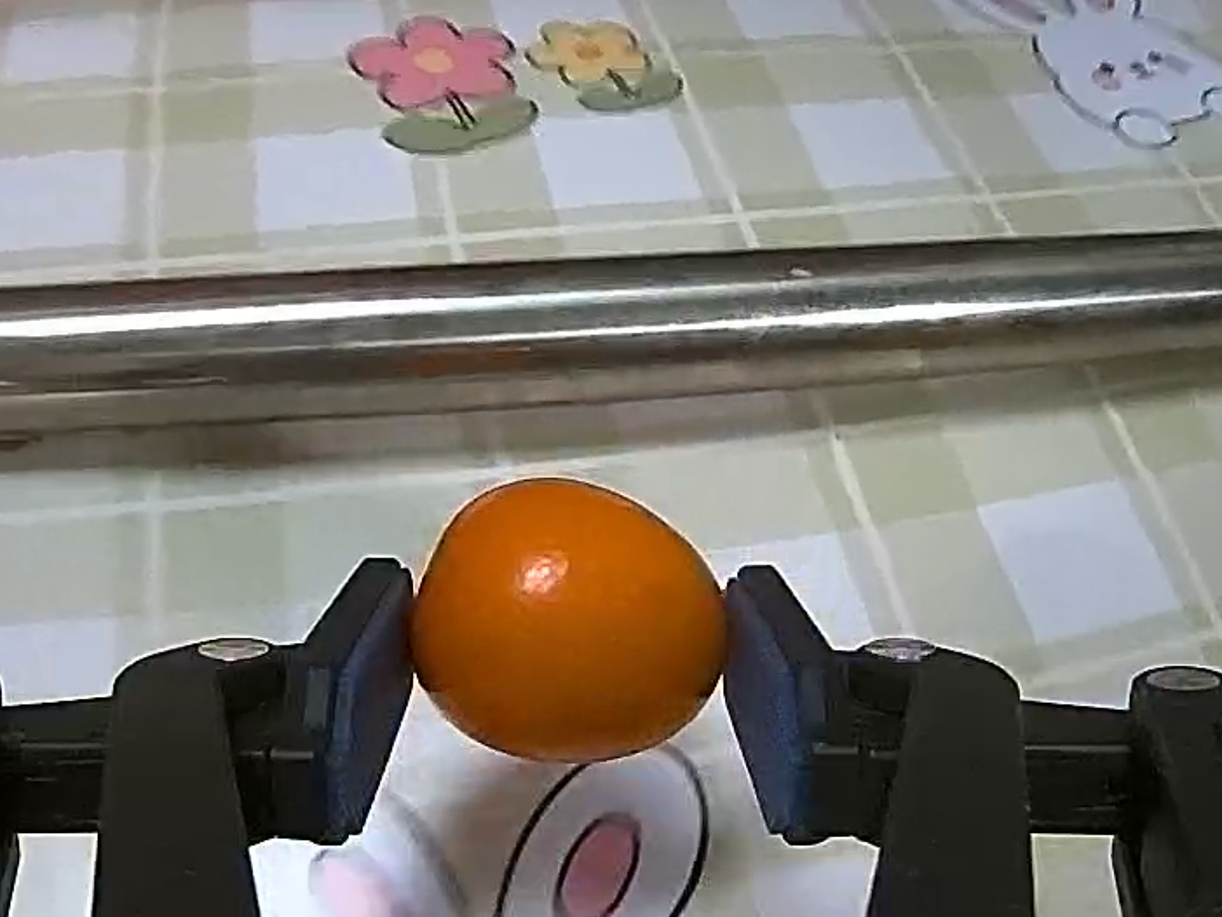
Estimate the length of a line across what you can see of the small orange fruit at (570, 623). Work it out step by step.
Actual size ≈ 3.0 cm
Opposite edges: (527, 755), (614, 494)
Size in the image = √((614 - 527)² + (755 - 494)²) = 275 px
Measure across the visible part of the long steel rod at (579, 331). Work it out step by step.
Actual size ≈ 2.6 cm
Opposite edges: (576, 260), (582, 400)
Size in the image = √((582 - 576)² + (400 - 260)²) = 140 px
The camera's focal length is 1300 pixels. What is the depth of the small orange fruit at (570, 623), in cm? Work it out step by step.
Distance from the camera = focal length × actual size / size in the image = 1300 × 3.0 / 275 = 14.2 cm
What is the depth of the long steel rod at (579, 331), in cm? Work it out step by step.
Distance from the camera = focal length × actual size / size in the image = 1300 × 2.6 / 140 = 24.1 cm
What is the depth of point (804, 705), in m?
0.10
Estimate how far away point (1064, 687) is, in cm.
21.5
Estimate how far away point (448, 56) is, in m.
0.33
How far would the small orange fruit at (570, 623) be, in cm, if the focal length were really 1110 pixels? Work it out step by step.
Distance from the camera = focal length × actual size / size in the image = 1110 × 3.0 / 275 = 12.1 cm
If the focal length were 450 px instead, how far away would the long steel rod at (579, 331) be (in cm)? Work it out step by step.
Distance from the camera = focal length × actual size / size in the image = 450 × 2.6 / 140 = 8.4 cm
